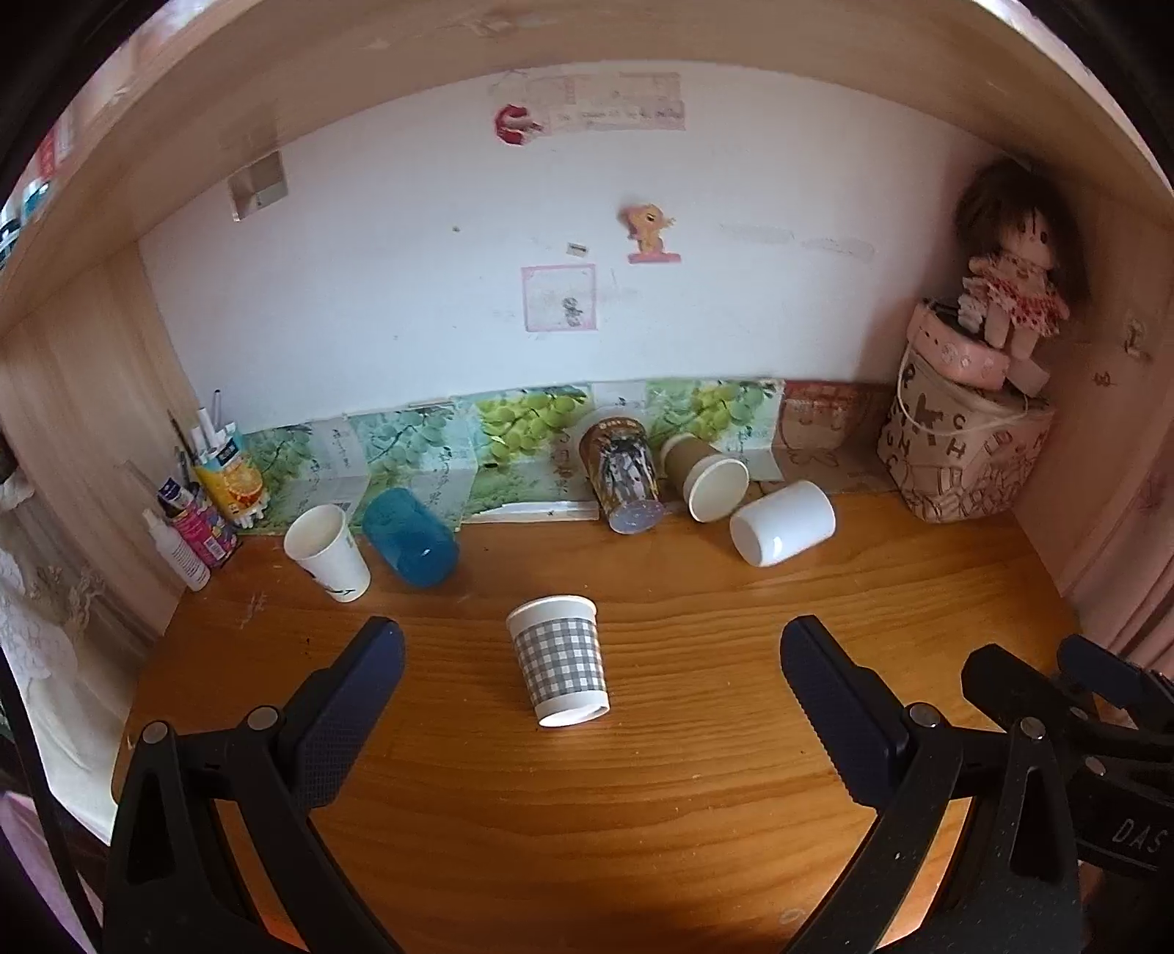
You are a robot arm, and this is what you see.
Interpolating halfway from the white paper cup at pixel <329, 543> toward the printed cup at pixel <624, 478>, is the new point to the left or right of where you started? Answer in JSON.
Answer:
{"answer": "right"}
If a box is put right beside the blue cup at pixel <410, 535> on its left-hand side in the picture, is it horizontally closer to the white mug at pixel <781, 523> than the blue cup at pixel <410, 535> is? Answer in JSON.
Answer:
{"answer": "no"}
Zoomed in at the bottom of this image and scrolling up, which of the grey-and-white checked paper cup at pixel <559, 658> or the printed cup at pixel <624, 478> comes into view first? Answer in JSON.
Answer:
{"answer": "the grey-and-white checked paper cup"}
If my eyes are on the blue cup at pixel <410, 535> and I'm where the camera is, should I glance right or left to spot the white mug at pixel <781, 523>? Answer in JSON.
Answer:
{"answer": "right"}
